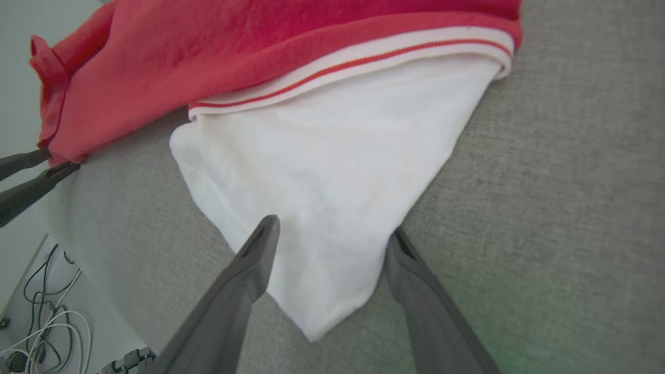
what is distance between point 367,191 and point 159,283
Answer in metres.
0.142 m
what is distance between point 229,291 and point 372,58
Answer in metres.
0.099 m
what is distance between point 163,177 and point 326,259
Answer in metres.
0.140 m
